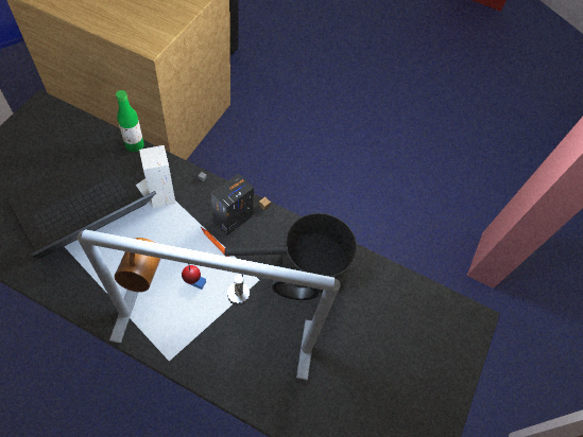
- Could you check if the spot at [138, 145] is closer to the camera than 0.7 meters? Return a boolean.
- False
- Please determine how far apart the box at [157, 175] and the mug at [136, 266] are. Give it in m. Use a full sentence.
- In the real scene, the box at [157, 175] and the mug at [136, 266] are separated by 0.46 meters, point to point.
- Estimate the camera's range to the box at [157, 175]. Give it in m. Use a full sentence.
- In camera coordinates, the box at [157, 175] has a depth of 1.43 meters.
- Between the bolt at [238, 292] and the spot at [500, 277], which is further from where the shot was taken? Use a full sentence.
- Ranking the spot at [500, 277] and the bolt at [238, 292] by depth, the farther comes out as the spot at [500, 277].
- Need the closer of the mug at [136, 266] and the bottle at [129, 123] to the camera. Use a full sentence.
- When the mug at [136, 266] and the bottle at [129, 123] are compared by distance to the camera, the closer is the mug.
